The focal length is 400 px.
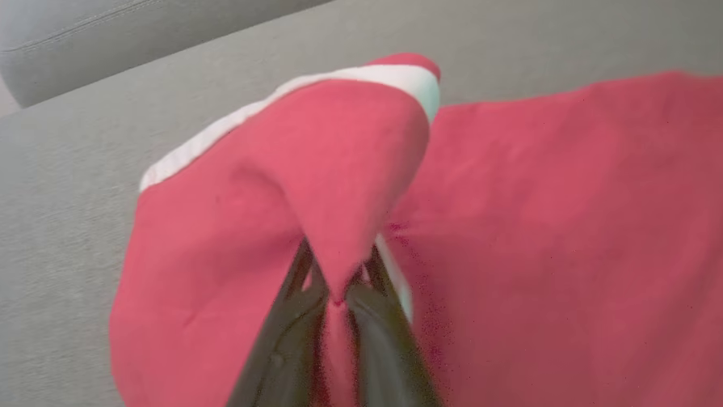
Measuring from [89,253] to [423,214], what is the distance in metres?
0.199

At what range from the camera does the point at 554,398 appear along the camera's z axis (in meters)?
0.154

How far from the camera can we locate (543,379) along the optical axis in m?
0.157

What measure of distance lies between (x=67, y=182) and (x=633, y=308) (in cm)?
33.1

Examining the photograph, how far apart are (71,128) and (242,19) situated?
243 millimetres

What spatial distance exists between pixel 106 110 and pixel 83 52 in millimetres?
250

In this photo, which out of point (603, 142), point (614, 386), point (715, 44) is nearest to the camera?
point (614, 386)

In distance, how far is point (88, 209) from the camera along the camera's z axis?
0.799ft

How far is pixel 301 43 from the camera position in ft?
0.916

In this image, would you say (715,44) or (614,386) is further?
(715,44)

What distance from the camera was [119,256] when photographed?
0.221m

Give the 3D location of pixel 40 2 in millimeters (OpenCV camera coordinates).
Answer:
(-405, -255, 462)

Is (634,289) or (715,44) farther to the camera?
(715,44)

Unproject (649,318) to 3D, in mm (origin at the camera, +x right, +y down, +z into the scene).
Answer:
(109, 43, 155)

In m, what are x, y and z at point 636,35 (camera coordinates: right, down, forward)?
(0.152, -0.093, 0.228)

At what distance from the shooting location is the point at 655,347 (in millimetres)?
151

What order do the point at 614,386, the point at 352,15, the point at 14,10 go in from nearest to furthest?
the point at 614,386
the point at 352,15
the point at 14,10

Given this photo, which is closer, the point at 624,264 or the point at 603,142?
the point at 624,264

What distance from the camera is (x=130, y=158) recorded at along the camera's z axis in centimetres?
25.7

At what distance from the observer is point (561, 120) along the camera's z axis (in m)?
0.200

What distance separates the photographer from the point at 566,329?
6.41 inches

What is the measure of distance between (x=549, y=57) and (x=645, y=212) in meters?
0.104

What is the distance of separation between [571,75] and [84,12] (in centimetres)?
52.3
